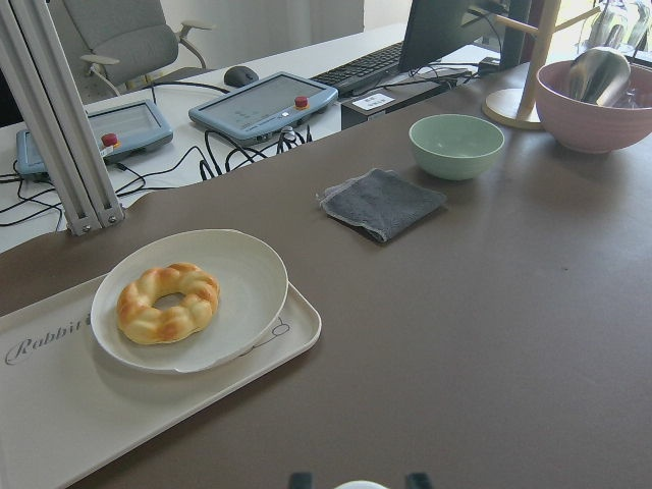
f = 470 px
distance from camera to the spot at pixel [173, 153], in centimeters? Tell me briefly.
About 99.2 cm.
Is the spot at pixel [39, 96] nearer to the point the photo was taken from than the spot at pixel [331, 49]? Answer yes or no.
yes
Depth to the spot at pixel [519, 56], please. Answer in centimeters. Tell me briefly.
The spot at pixel [519, 56] sits about 107.4 cm away.
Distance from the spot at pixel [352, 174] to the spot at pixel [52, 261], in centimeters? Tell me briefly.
approx 42.5 cm
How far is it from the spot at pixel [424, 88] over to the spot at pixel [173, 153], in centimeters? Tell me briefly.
Estimated: 59.8 cm.
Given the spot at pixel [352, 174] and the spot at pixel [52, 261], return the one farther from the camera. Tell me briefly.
My answer is the spot at pixel [352, 174].
